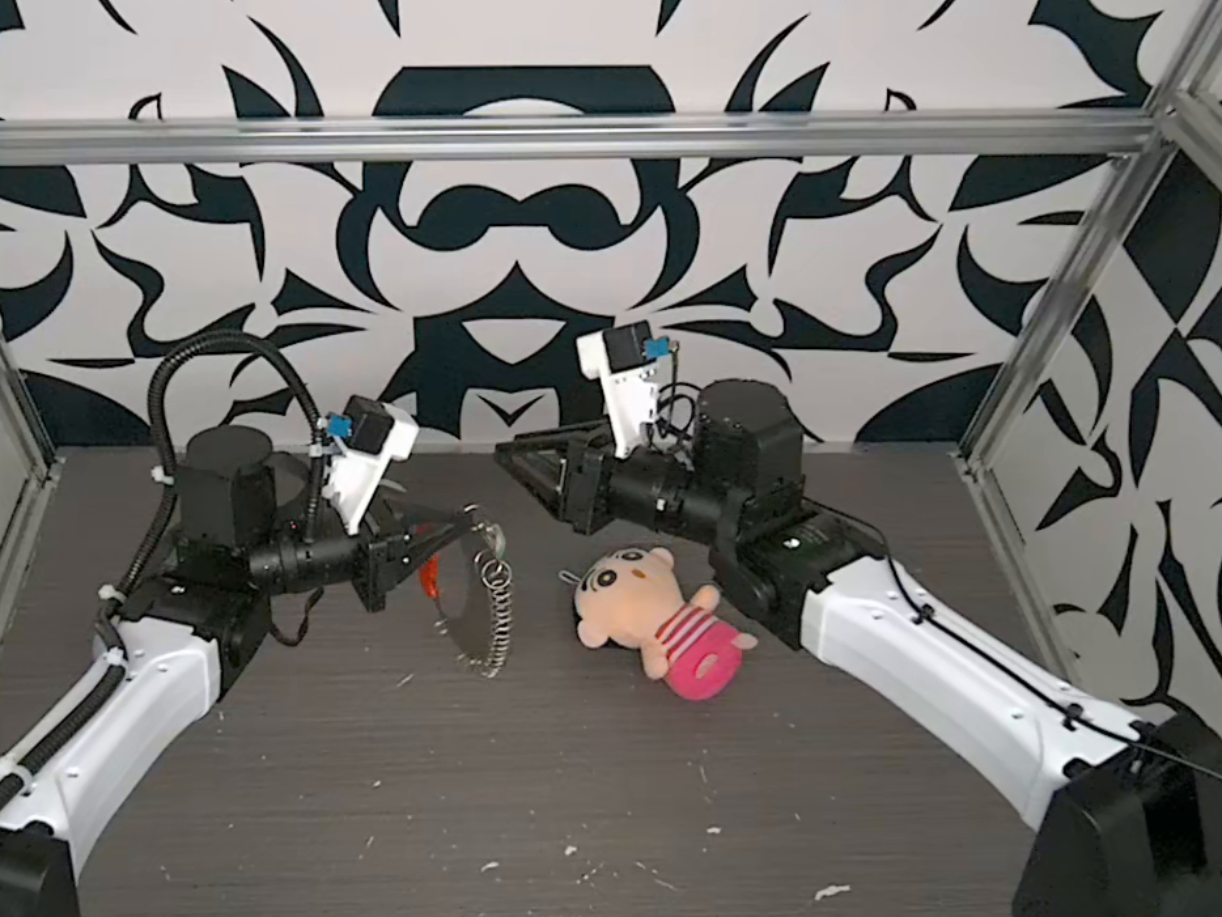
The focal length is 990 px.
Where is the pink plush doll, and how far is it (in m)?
(629, 597), 1.004 m
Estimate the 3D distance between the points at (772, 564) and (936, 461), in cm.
77.3
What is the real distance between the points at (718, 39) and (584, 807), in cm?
72.4
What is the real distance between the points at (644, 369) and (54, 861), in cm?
48.3
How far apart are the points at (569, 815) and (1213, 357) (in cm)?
72.2
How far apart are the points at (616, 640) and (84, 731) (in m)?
0.601
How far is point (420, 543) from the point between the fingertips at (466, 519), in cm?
4.1
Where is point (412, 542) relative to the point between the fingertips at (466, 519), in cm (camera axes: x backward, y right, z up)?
0.5, -4.2, -1.8
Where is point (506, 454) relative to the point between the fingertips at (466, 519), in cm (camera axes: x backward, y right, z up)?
1.7, 3.1, 5.0
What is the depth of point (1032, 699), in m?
0.512
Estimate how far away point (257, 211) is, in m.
1.042
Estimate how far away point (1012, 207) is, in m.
1.052
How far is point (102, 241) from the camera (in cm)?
106.3
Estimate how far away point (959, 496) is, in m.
1.235
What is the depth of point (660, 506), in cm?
70.0
